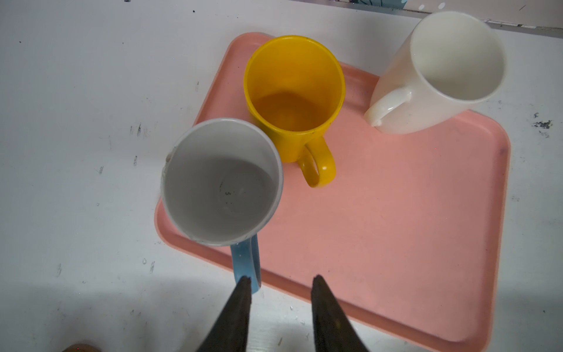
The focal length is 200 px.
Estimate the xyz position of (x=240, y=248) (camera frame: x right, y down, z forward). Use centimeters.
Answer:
(-2.8, 5.1, 14.0)

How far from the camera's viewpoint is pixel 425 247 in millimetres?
233

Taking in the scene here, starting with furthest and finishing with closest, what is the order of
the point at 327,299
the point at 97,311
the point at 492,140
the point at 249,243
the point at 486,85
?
the point at 492,140
the point at 97,311
the point at 486,85
the point at 249,243
the point at 327,299

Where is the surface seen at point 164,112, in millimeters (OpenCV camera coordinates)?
(-148, -71, 253)

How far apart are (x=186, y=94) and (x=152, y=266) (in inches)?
7.79

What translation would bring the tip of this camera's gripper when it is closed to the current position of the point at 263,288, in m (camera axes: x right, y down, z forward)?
(-0.018, 0.071, 0.126)

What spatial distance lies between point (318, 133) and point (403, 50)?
10.7cm

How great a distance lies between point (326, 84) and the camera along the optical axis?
0.587ft

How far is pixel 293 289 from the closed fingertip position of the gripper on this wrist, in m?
0.139

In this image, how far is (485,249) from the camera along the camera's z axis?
9.24 inches

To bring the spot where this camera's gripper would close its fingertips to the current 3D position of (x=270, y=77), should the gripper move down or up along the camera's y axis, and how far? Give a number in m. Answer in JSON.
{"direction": "up", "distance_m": 0.136}

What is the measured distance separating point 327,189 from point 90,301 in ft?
0.927

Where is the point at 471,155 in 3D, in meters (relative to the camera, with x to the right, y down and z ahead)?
(0.250, -0.020, 0.258)

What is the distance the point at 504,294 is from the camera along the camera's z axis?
230 millimetres

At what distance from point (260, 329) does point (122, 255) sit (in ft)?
0.559

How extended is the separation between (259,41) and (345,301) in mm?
320

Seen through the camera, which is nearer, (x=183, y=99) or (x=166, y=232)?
(x=166, y=232)

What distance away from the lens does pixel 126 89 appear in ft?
0.841

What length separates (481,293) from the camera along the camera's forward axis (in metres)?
0.225

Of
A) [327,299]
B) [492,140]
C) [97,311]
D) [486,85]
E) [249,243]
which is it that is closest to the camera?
[327,299]

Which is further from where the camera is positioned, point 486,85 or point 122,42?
point 122,42

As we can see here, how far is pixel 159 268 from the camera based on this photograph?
8.63 inches

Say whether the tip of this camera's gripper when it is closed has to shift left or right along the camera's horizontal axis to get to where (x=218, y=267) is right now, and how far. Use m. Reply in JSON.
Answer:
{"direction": "left", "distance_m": 0.069}

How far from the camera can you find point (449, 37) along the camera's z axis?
0.594ft

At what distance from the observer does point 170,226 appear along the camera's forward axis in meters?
0.225

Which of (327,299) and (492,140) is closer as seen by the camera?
(327,299)

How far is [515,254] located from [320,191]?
24.8 cm
